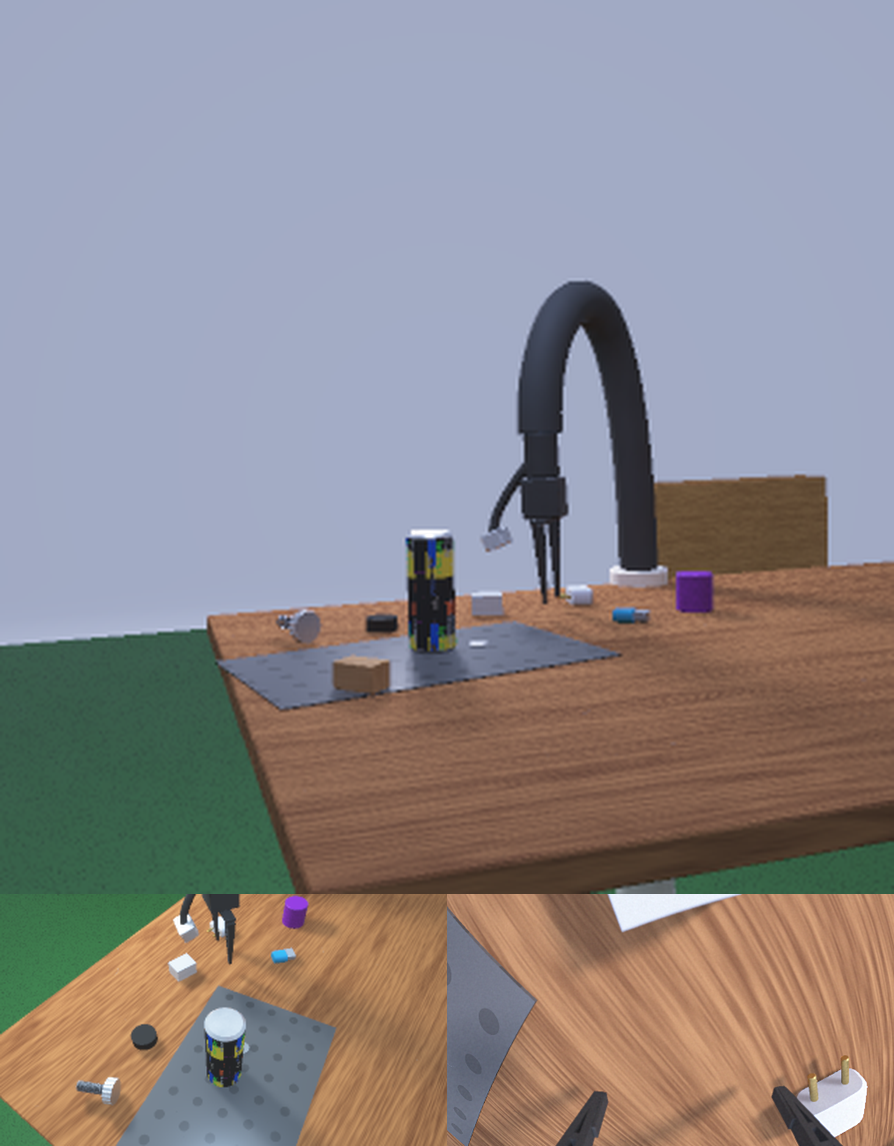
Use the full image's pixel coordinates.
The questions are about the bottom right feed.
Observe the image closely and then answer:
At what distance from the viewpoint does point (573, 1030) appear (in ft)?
0.32

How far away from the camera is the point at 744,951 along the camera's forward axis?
83 millimetres

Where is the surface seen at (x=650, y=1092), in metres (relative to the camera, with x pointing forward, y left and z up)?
(0.112, 0.010, -0.035)

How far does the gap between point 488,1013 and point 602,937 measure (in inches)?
2.81

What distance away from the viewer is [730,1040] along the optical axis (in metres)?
0.10

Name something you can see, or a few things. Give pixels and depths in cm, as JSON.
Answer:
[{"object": "charger", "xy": [836, 1098], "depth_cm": 9.2}]

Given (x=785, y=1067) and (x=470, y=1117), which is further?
(x=470, y=1117)

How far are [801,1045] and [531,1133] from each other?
177 millimetres

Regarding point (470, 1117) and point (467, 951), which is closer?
point (467, 951)

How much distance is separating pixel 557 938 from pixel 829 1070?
0.14m

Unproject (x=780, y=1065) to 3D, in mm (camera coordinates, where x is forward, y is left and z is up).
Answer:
(105, -52, -22)

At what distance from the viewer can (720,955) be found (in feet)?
0.28

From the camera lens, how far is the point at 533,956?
3.33 inches

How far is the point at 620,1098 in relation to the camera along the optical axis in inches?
4.51

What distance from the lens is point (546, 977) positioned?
8.8 centimetres

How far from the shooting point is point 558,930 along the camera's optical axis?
0.08 metres

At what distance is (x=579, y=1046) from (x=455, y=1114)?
6.48 inches
